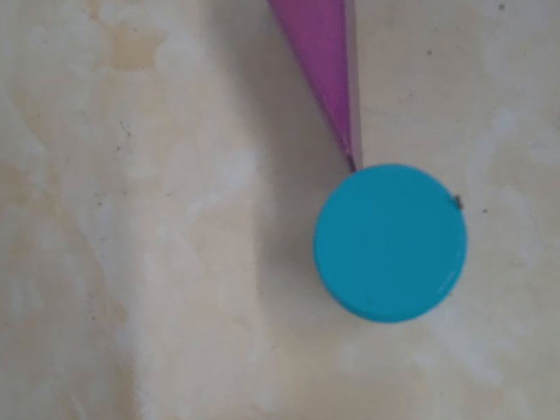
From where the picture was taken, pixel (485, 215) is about 4 inches away.
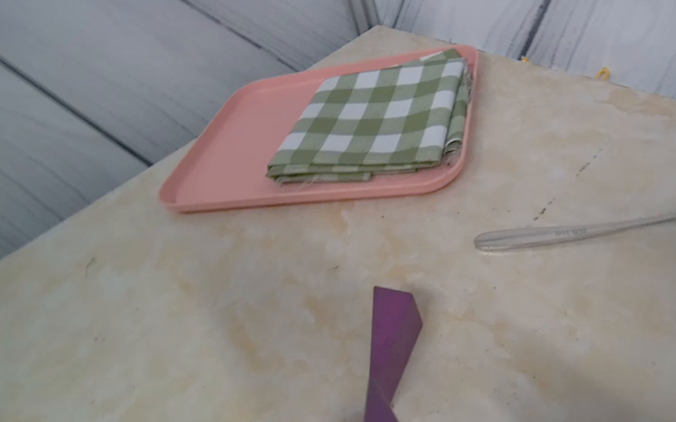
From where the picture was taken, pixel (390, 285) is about 11 inches away.
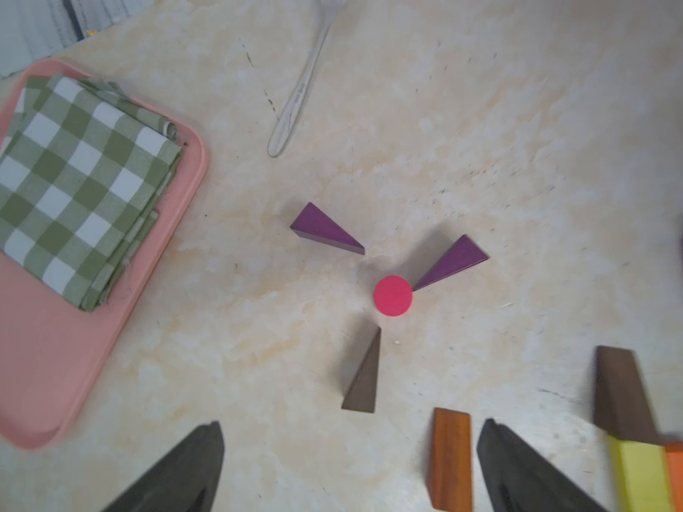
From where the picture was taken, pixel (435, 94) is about 10 inches away.
